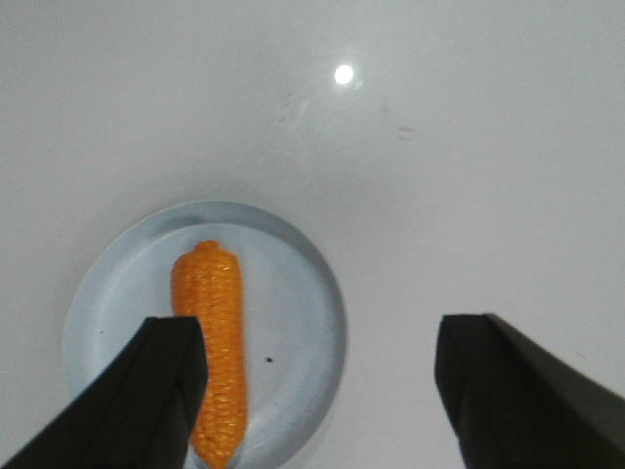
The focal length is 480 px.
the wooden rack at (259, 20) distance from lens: wooden rack not found
the plate at (304, 323) camera distance: 12.9 inches
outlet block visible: no
lens-to-point at (320, 410) distance: 12.6 inches
